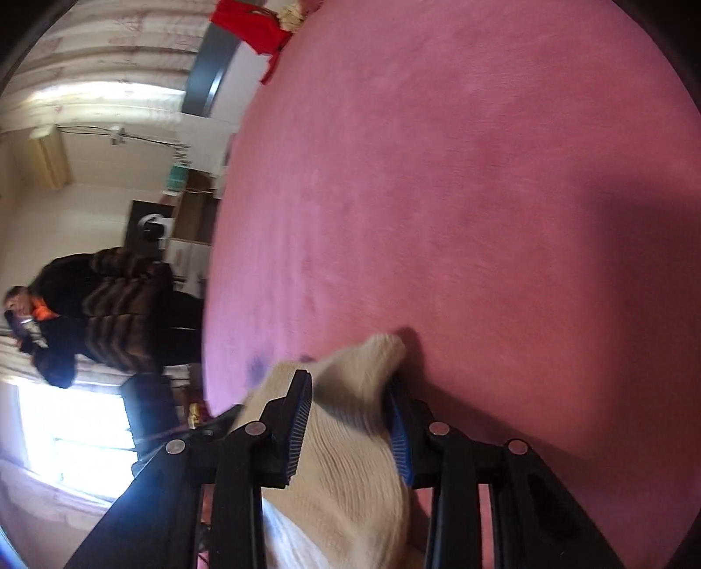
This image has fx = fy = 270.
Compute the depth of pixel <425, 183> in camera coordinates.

Approximately 12.6 centimetres

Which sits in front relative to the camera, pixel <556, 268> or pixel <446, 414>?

Pixel <556, 268>

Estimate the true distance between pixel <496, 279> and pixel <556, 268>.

Approximately 2.5 centimetres

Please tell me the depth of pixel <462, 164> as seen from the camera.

Approximately 10.7 centimetres

